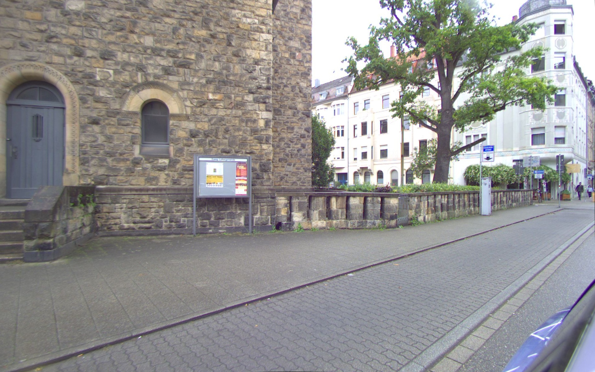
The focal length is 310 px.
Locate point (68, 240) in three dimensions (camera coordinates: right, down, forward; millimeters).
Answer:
(-4262, 1056, 5812)

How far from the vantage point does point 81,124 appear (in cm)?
732

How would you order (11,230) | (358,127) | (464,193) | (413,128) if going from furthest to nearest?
1. (358,127)
2. (413,128)
3. (464,193)
4. (11,230)

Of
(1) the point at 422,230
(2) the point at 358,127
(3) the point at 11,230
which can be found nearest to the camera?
(3) the point at 11,230

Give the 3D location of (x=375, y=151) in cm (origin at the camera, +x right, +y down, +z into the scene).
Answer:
(1244, -448, 4654)

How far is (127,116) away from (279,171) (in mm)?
5755

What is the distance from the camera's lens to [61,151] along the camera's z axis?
24.5 ft

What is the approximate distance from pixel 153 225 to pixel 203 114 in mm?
3026

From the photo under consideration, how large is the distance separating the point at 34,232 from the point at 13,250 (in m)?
0.61

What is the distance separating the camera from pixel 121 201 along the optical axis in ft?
24.6

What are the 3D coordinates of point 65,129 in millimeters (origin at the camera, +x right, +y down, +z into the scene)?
(-5476, -1233, 7396)

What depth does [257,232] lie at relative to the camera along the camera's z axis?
8.28m

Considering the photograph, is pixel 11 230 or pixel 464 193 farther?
pixel 464 193

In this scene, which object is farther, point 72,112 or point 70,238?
point 72,112

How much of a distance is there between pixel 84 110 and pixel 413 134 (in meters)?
41.1

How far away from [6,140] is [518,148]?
40418mm

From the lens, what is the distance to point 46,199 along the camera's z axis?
17.5 feet

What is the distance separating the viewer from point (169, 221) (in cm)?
781

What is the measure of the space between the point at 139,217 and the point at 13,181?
2904mm

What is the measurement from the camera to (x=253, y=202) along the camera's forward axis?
331 inches

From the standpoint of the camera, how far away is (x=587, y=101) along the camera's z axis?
143 feet

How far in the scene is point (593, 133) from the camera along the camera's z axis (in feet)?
158

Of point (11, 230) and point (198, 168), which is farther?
point (198, 168)
